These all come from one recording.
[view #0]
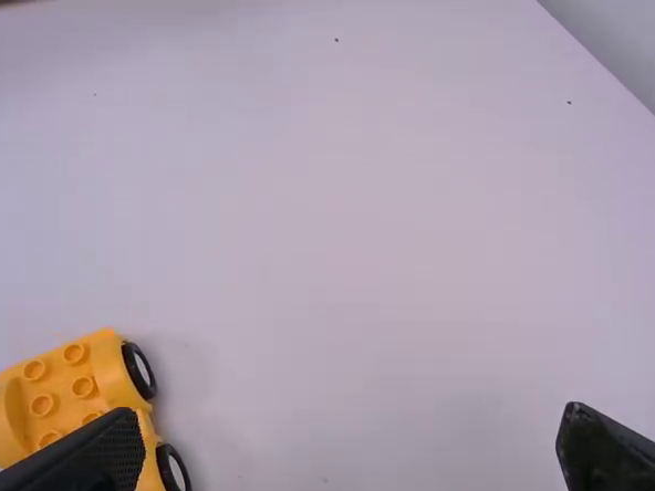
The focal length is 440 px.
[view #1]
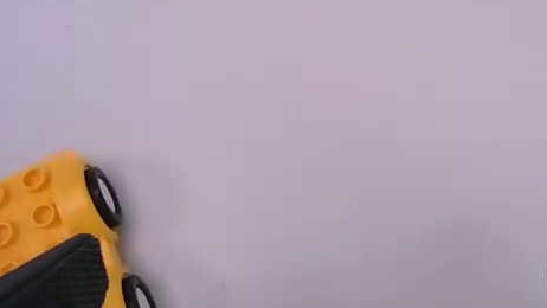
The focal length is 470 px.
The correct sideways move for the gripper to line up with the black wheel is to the left.
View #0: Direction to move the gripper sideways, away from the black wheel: right.
